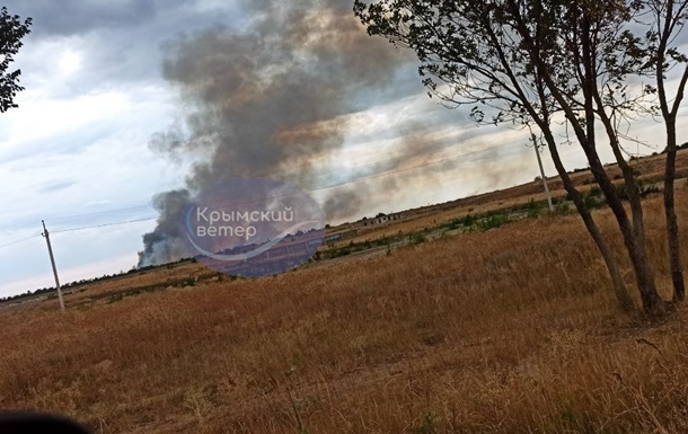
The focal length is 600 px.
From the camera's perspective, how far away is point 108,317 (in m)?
25.8

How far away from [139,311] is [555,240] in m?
16.2

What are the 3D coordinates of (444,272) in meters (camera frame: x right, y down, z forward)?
(3.24, 1.77, 19.14)

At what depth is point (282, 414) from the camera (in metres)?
7.67

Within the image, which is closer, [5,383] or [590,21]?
[590,21]

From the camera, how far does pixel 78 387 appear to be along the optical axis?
1347cm

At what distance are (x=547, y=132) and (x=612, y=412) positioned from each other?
663 centimetres

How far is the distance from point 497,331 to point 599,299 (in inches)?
103

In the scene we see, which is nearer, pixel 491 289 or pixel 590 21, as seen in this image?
pixel 590 21

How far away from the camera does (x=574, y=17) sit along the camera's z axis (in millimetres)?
9734

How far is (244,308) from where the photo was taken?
66.1ft

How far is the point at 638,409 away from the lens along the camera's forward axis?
4145 mm

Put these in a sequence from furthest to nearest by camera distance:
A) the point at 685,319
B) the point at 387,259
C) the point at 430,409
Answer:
the point at 387,259 > the point at 685,319 > the point at 430,409

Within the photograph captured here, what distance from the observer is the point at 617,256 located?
16.3 meters

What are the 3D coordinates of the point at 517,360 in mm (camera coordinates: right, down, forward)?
(2286, 1892, 7875)

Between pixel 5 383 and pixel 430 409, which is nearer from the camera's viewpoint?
pixel 430 409

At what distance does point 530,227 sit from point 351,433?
24.2 m

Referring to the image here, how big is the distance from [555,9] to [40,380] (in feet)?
46.0

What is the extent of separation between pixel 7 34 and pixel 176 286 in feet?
171

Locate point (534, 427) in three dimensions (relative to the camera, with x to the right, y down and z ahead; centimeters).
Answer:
(149, 165, 466)

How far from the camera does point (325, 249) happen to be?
71.6 metres

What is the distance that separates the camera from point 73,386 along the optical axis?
13578mm

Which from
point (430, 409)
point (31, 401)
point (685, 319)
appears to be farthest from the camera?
point (31, 401)
